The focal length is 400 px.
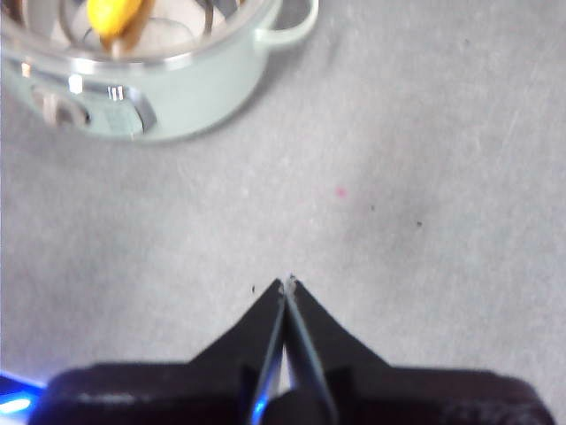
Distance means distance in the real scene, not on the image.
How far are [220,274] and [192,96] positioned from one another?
0.160 meters

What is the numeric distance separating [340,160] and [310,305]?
1.076ft

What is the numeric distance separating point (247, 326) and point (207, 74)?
0.827ft

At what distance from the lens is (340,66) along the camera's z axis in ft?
1.478

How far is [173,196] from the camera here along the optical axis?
15.07 inches

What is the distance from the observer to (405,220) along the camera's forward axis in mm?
420

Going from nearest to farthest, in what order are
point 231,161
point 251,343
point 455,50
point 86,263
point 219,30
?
1. point 251,343
2. point 219,30
3. point 86,263
4. point 231,161
5. point 455,50

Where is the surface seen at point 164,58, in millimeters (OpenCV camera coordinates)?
(-84, -103, 270)

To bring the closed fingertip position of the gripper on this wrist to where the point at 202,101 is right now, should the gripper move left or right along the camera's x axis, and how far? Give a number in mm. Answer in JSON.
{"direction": "left", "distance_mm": 73}

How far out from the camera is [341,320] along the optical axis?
0.383 metres

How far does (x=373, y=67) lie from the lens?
458 mm

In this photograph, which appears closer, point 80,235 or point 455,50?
point 80,235

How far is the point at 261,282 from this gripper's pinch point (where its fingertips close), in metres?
0.250

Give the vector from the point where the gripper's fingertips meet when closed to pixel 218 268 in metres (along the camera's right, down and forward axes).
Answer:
(-0.067, 0.028, 0.241)

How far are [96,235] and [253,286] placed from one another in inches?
5.87

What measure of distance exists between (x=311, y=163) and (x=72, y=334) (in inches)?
10.61

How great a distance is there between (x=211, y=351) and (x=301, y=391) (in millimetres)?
25

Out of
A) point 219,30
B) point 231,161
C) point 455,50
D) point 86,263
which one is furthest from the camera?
point 455,50

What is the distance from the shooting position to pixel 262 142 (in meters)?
0.412

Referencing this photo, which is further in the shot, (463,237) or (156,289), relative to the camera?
(463,237)

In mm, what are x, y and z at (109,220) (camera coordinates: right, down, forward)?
(-166, 9, 367)

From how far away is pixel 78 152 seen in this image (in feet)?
1.234

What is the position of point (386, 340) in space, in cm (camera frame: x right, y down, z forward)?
(9.3, 12.5, 38.6)

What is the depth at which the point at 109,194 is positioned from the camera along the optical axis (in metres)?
0.372

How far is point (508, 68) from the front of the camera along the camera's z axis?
492mm

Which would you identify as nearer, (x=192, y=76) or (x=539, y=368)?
(x=192, y=76)

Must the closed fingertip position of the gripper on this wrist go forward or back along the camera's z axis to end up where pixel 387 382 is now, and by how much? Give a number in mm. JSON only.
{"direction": "back", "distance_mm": 78}
